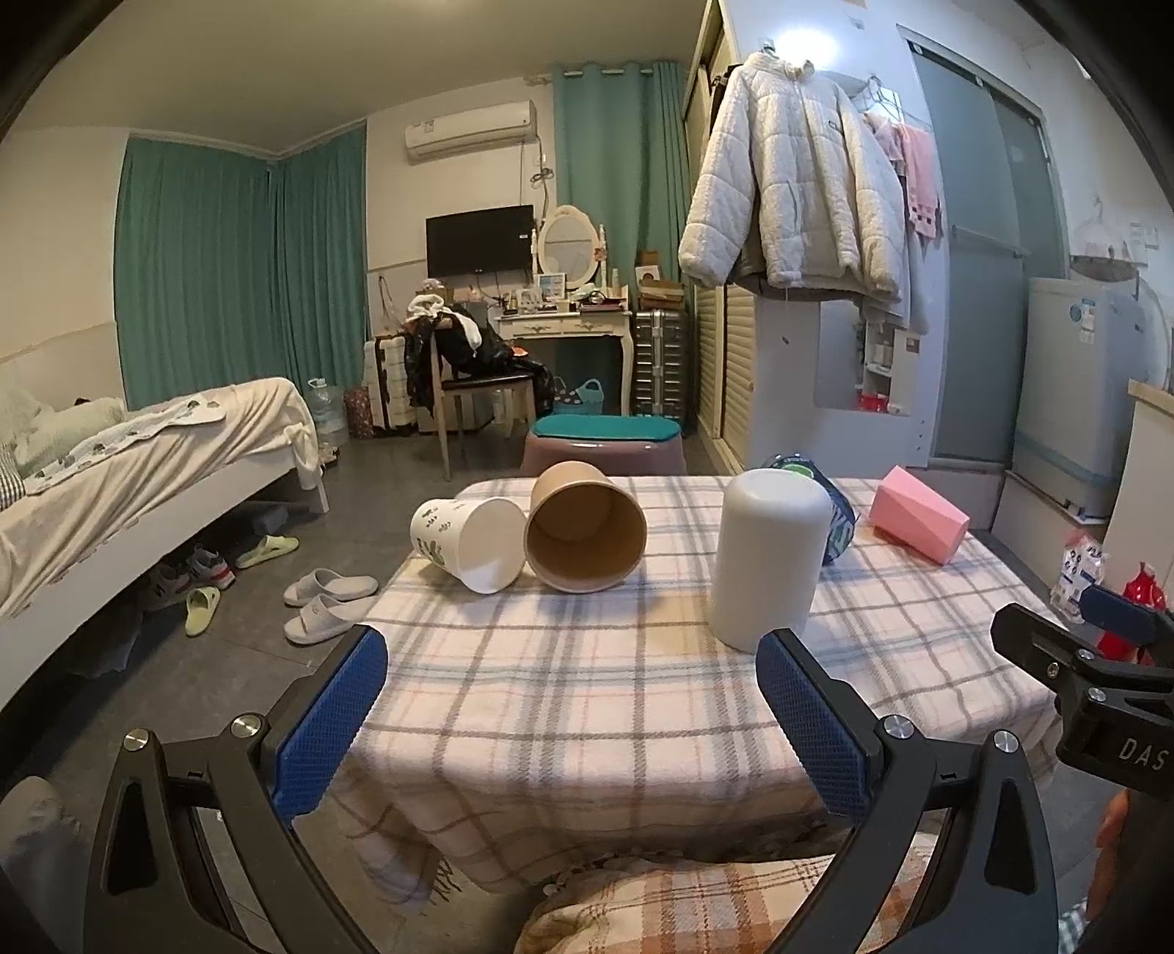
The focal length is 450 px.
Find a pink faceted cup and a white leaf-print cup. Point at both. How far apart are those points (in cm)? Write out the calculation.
Pink faceted cup: pixel (921, 518), depth ≈ 32.2 cm
White leaf-print cup: pixel (470, 540), depth ≈ 31.1 cm
Offset across the image ≈ 39.2 cm
Depth offset = 32.2 - 31.1 = 1.1 cm
Distance = √(offset across the image² + depth offset²) = √(39.2² + 1.1²) = 39.2 cm
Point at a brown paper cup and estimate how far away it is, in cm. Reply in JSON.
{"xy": [584, 525], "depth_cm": 39.4}
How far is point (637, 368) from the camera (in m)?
2.36
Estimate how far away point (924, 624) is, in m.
0.25
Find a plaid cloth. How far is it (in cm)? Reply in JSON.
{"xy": [588, 698], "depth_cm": 23.6}
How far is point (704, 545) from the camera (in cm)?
38.7
